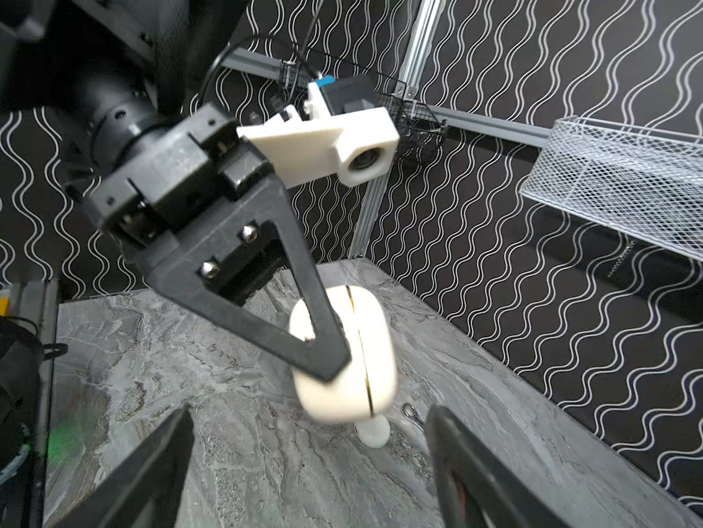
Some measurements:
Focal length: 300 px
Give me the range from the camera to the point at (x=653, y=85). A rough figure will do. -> 51 cm
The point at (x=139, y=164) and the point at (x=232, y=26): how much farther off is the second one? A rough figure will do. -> 5 cm
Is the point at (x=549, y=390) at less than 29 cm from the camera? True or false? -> false
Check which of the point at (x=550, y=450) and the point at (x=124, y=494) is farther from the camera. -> the point at (x=550, y=450)
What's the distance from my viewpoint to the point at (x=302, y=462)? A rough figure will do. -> 35 cm
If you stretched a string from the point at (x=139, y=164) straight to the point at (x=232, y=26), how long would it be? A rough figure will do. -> 10 cm
